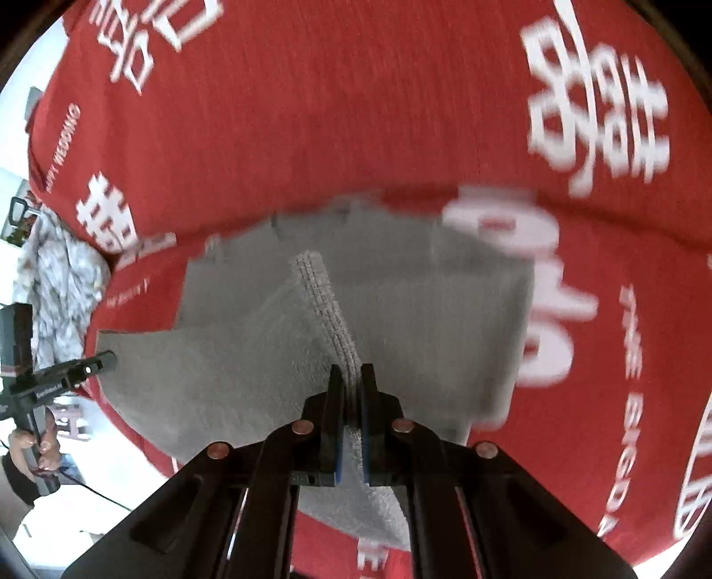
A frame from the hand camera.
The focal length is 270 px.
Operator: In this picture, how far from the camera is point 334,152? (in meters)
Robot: approx. 0.261 meters
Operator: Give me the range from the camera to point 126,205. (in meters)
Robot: approx. 0.388 meters
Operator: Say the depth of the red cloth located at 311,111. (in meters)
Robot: approx. 0.216 meters
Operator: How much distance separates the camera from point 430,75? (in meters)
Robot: approx. 0.167 meters
